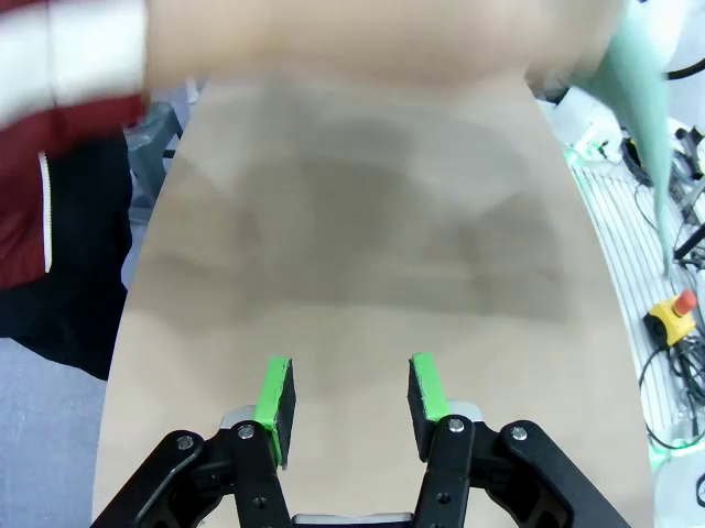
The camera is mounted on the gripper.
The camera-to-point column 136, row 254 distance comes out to 54.7 in.
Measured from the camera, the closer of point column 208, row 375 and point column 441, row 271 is point column 208, row 375.
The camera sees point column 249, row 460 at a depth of 3.6 in.
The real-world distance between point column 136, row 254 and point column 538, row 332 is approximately 56.3 in.
